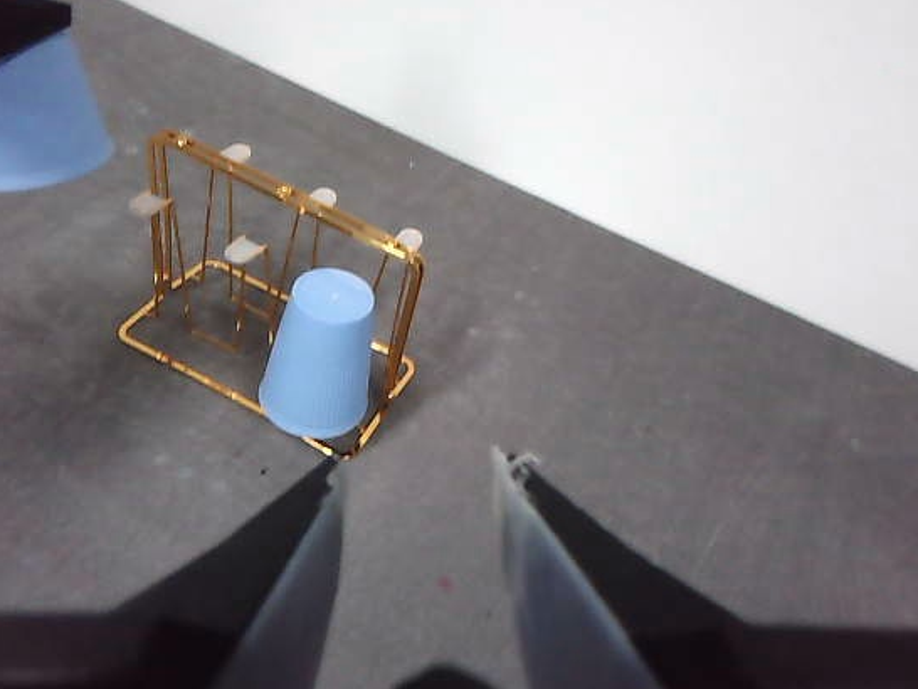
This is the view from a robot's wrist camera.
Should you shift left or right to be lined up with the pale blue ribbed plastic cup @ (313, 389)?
left

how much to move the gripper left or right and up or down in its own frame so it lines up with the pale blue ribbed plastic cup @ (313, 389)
left: 8 centimeters / down: 16 centimeters

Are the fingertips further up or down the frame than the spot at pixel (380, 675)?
up

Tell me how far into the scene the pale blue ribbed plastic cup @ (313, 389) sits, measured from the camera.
52 centimeters

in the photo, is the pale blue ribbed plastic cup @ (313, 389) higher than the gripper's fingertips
yes

